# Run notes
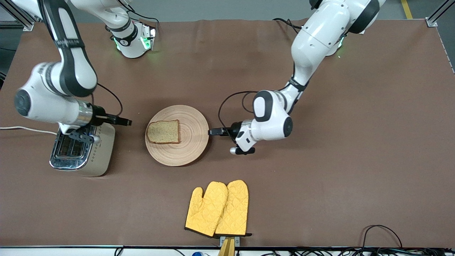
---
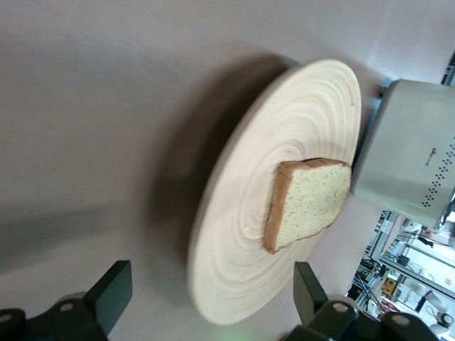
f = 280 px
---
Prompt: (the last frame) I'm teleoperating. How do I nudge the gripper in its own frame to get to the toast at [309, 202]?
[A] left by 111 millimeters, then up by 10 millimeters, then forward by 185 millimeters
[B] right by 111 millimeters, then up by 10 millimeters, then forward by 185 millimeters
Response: [B] right by 111 millimeters, then up by 10 millimeters, then forward by 185 millimeters

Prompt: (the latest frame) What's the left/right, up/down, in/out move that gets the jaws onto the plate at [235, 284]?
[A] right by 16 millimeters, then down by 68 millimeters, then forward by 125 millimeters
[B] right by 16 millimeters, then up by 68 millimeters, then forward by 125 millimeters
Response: [A] right by 16 millimeters, then down by 68 millimeters, then forward by 125 millimeters

